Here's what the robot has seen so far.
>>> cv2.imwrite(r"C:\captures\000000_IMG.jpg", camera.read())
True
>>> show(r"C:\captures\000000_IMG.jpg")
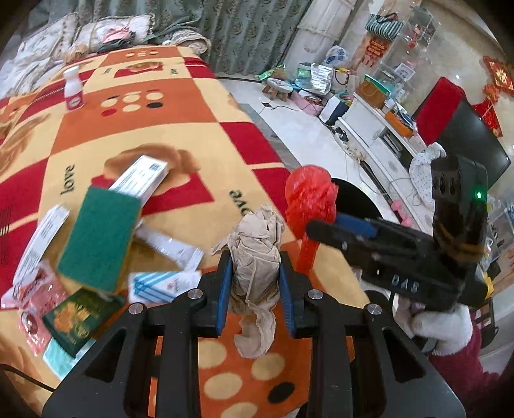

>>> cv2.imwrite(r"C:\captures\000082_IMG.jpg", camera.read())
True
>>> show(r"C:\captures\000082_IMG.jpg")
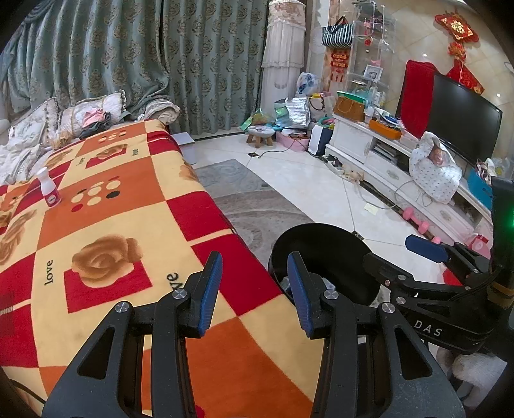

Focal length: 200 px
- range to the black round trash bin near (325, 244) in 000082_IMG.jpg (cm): 39.1
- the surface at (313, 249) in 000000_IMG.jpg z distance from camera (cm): 17.4
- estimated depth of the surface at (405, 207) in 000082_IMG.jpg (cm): 119.4
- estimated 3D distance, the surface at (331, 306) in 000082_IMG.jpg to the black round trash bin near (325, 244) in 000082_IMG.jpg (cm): 34.2
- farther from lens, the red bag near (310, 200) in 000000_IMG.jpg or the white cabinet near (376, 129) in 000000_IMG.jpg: white cabinet
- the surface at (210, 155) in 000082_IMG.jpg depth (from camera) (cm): 165.2
